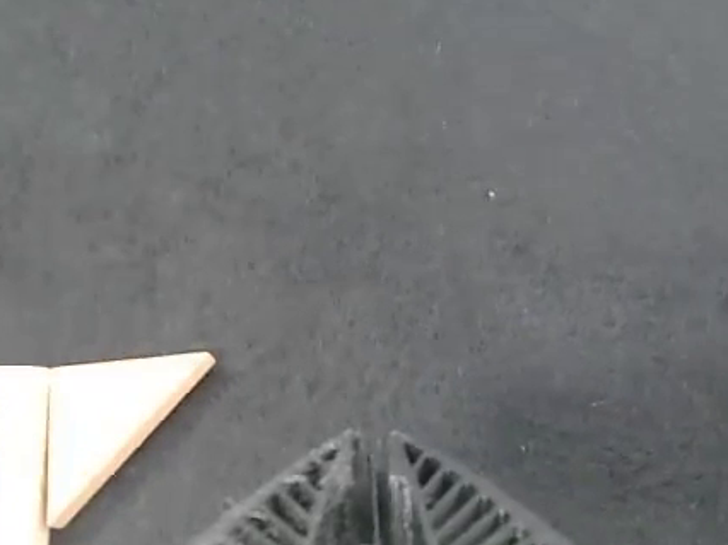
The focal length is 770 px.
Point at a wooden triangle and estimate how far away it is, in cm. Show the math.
Position in the image: (110, 414)
Endpoints: (52, 367), (137, 446)
Size in the image = √((137 - 52)² + (446 - 367)²) = 116 px
Actual size ≈ 2.6 cm
Depth = focal length × actual size / size in the image = 770 × 2.6 / 116 = 17.3 cm
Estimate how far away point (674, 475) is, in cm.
18.3
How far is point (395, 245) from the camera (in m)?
0.20
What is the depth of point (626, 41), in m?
0.22
